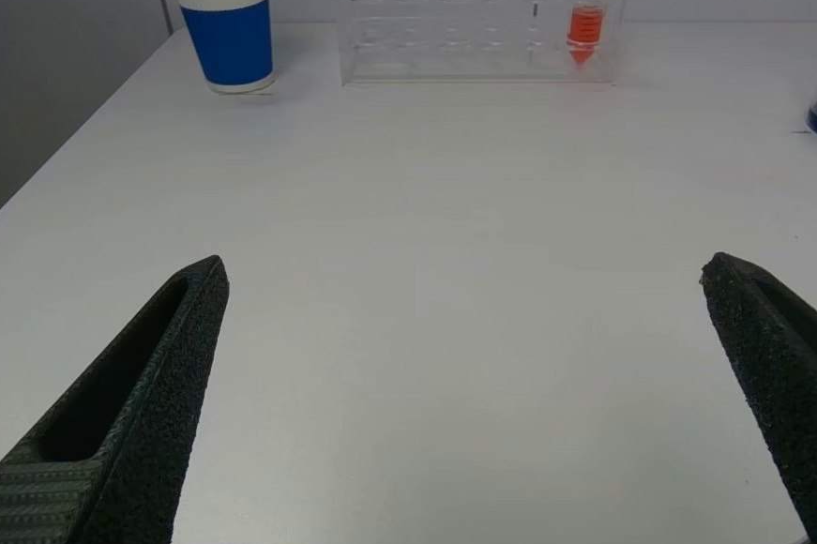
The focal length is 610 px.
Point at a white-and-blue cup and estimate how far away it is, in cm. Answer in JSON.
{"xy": [243, 68], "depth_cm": 50.8}
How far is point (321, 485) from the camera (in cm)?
23.2
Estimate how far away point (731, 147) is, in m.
0.44
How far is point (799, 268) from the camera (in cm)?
32.8
